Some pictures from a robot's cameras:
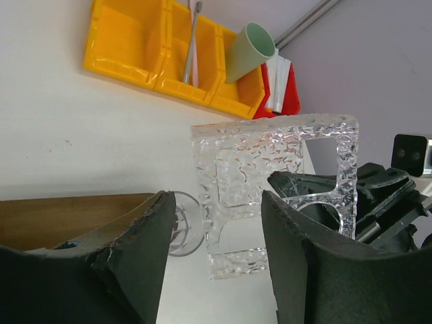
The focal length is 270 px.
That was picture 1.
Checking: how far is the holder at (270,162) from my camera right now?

Estimated at 17.2 cm.

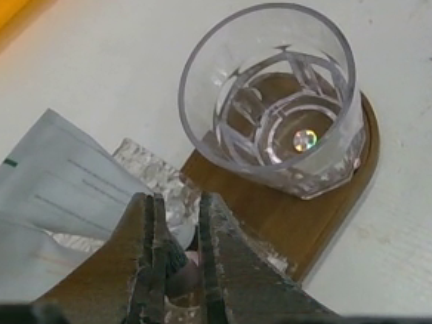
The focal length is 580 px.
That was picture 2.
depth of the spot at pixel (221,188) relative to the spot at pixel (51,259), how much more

About 11.9 cm further away.

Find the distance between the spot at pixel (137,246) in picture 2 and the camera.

Estimated at 10.5 cm.

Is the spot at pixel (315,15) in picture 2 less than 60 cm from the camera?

Yes

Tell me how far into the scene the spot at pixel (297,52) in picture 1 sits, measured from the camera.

It's about 81.8 cm away.

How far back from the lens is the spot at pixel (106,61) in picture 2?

Approximately 45.0 cm.

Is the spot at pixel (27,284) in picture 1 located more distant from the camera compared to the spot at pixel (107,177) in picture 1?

No

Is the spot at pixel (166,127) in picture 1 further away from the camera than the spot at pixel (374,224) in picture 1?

Yes

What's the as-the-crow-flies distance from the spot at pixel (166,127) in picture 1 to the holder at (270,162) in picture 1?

The distance is about 36.9 cm.

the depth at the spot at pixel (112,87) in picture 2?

Roughly 44.1 cm.

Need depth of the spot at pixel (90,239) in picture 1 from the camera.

Somewhere near 7.9 cm.

